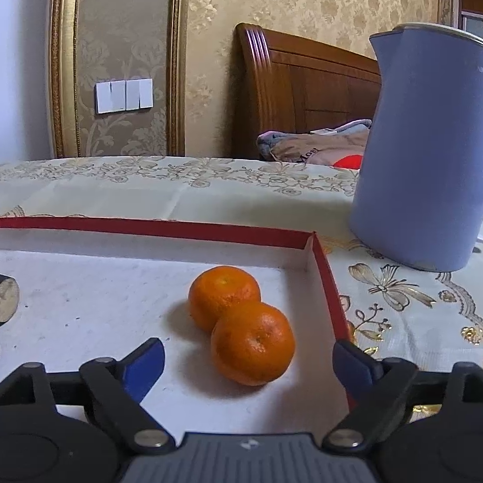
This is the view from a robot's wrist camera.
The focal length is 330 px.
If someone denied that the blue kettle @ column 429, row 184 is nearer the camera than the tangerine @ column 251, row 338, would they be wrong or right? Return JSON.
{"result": "right"}
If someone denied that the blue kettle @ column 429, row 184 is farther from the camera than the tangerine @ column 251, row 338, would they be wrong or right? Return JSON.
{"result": "wrong"}
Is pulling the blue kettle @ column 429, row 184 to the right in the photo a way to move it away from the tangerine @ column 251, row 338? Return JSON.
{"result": "yes"}
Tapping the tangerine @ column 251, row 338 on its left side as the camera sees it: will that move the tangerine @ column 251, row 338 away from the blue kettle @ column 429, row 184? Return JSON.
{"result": "no"}
